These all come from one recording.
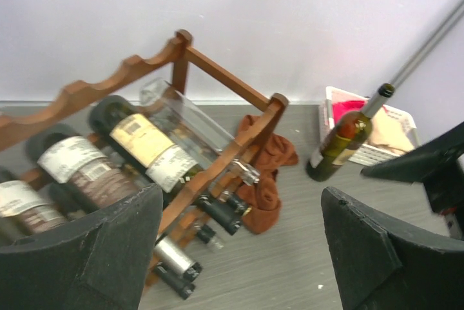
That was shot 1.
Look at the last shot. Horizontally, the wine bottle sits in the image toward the left.
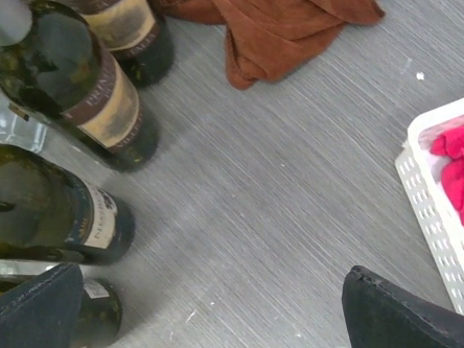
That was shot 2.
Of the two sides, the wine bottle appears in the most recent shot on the left.
